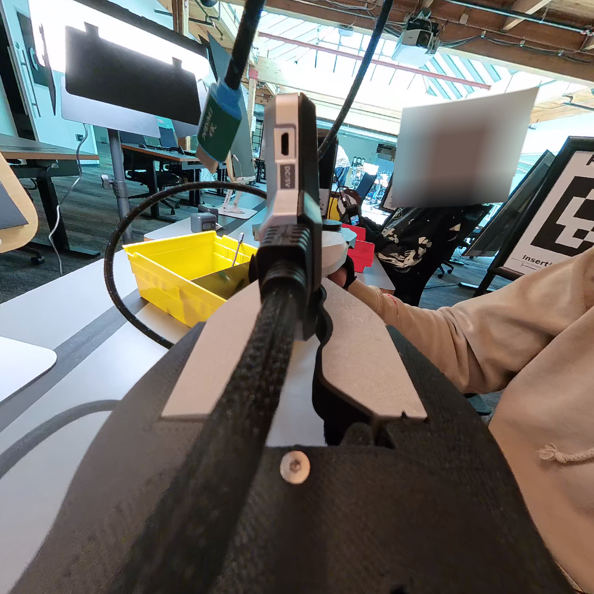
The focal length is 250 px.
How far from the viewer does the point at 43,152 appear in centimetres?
141.8

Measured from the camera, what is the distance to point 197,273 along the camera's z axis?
593mm

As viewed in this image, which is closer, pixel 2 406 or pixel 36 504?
pixel 36 504

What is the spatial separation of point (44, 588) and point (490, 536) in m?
0.071

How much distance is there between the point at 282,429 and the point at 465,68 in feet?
22.105

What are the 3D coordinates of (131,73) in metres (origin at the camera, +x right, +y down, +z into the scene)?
(-0.234, -0.315, 0.352)

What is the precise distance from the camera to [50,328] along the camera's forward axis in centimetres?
38.0

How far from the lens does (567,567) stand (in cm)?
22.8

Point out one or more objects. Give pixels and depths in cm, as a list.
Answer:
- black HDMI plug (282, 253): 8.2 cm
- framed marker poster (561, 209): 54.7 cm
- yellow bin (172, 273): 39.0 cm
- loose green plug (218, 124): 11.6 cm
- grey table (65, 321): 39.7 cm
- HDMI switch (288, 180): 9.1 cm

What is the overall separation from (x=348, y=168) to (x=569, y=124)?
13.122 feet

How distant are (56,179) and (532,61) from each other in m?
7.482

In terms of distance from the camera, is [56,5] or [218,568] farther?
[56,5]

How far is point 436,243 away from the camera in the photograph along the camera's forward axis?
1.019 m

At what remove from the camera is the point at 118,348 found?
0.372 meters

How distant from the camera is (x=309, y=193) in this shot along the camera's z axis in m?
0.095

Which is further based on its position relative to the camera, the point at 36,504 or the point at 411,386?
the point at 36,504

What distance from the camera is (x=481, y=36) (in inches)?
146.03

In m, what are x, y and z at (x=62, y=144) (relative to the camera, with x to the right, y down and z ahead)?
(-4.111, -2.666, 4.360)
